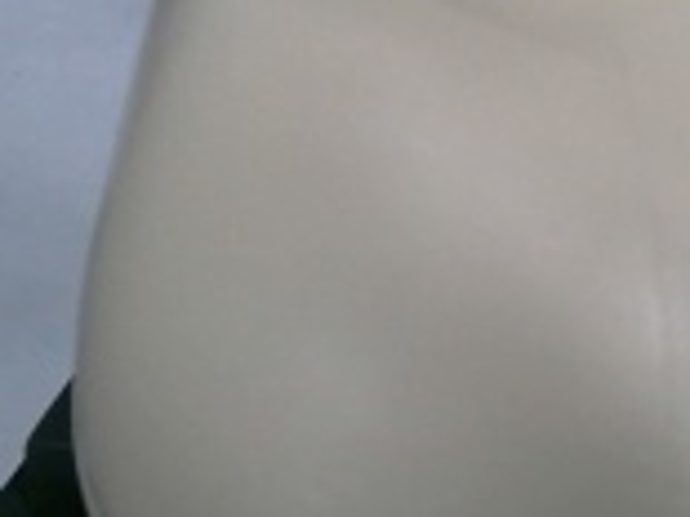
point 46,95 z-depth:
36.3 cm
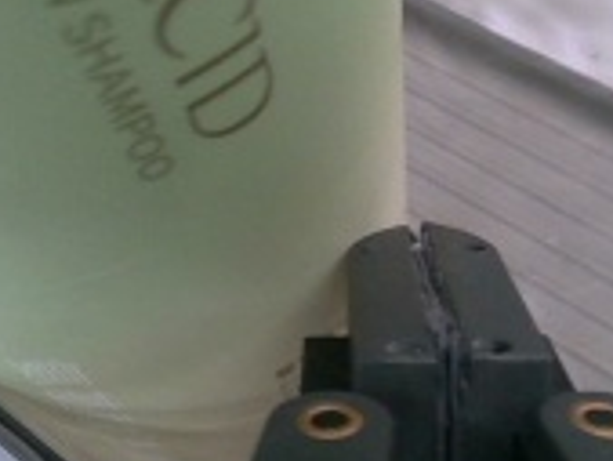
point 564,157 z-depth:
19.3 cm
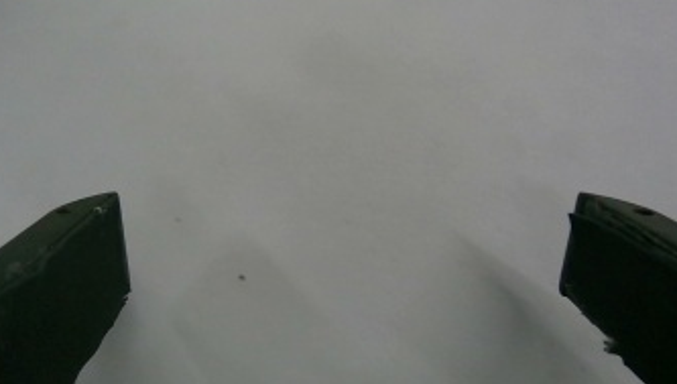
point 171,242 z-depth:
11.3 cm
